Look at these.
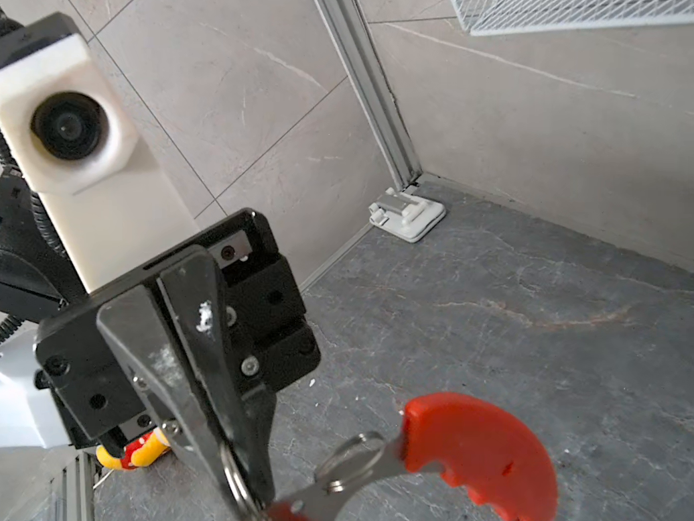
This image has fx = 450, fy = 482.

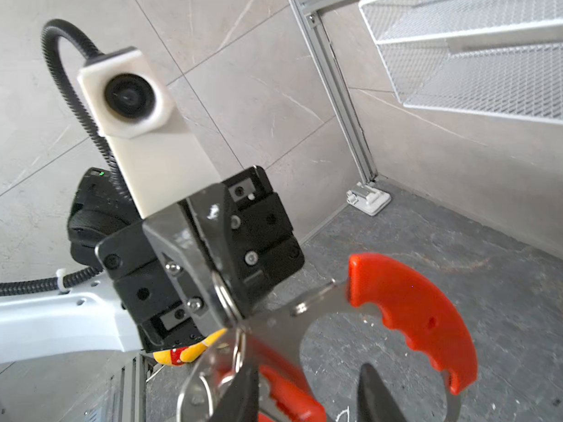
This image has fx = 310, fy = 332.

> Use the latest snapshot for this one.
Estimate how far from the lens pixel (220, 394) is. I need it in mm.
~109 mm.
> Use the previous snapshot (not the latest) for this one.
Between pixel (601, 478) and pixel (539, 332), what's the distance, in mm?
~144 mm.
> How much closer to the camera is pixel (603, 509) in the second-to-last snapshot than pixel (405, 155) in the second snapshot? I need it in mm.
284 mm.
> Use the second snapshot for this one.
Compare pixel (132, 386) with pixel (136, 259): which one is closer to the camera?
Pixel (136, 259).
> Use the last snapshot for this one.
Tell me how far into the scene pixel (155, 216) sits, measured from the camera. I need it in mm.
~164 mm.
